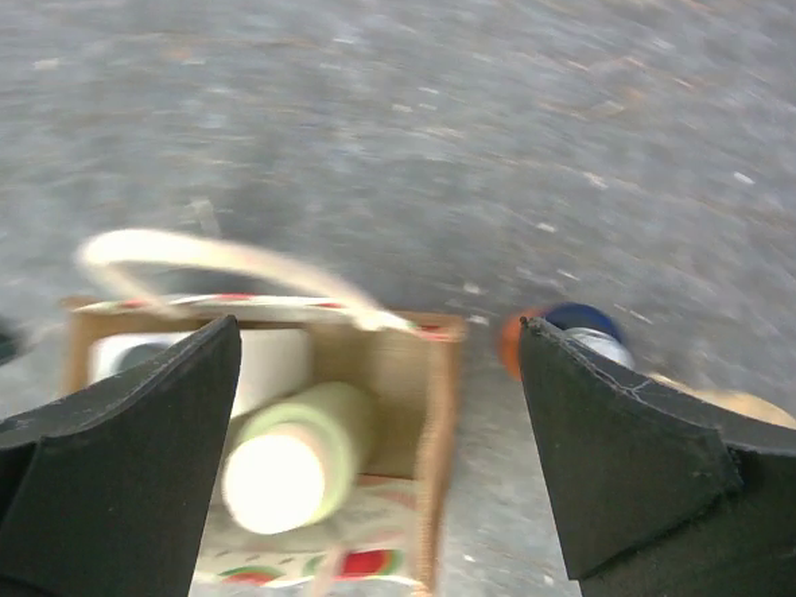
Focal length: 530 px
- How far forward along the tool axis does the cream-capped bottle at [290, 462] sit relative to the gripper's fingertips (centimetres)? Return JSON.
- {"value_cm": 1.0}
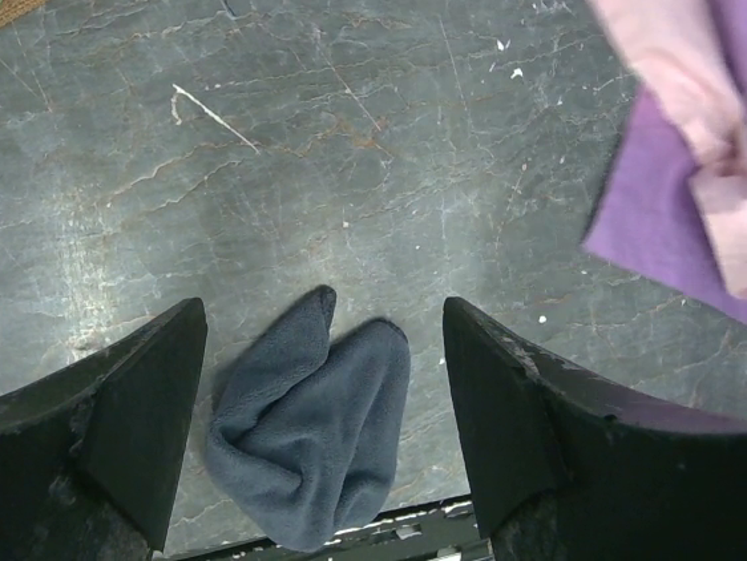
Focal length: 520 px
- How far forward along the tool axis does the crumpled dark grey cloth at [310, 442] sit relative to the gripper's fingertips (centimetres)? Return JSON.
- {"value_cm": 3.7}
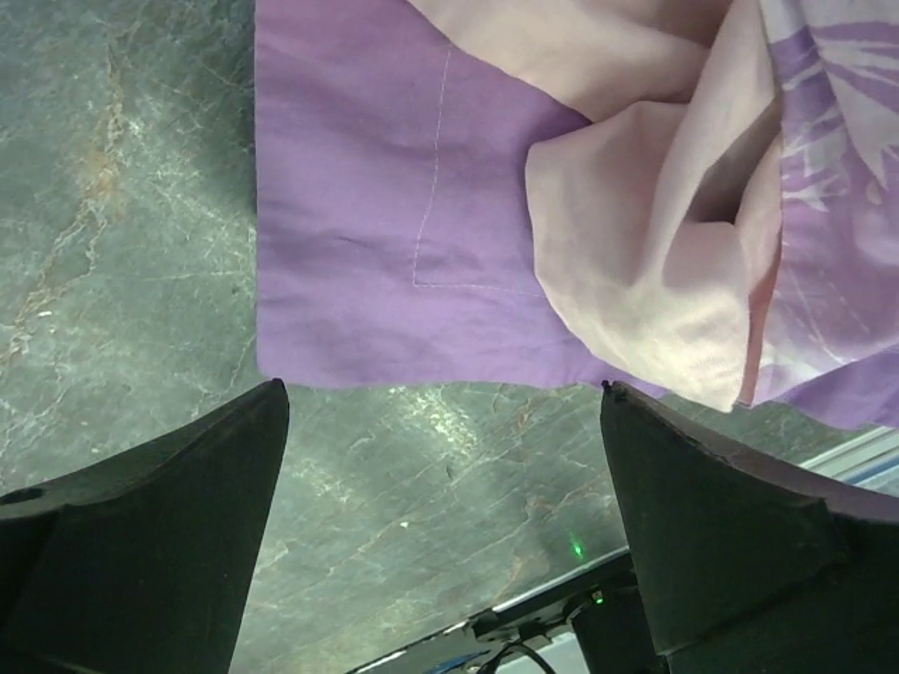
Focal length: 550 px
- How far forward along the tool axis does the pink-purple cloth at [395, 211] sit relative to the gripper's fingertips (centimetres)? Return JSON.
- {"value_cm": 5.4}
